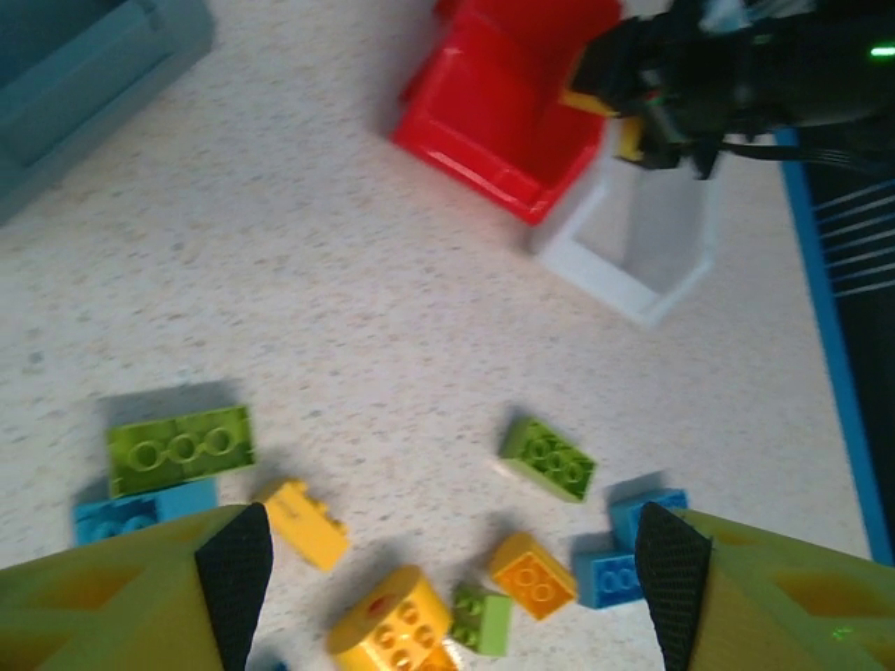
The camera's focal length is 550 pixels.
**Question:** Seen from the camera, does reaching the green brick near [154, 455] from its left put the hand between the green lego near [483, 611] and the green brick near [154, 455]?
a. no
b. yes
**Answer:** a.

**Question:** If I push the green brick near [154, 455] from its left side, will it move away from the centre or toward the centre of the photo?
a. away from the centre
b. toward the centre
**Answer:** b.

**Question:** Would you need to add to the blue brick near [101, 520]'s x-coordinate to reach the centre's x?
a. yes
b. no
**Answer:** a.

**Question:** Seen by the camera, which item is not farther right, the blue brick near [101, 520] or the green lego near [483, 611]?
a. the green lego
b. the blue brick
**Answer:** b.

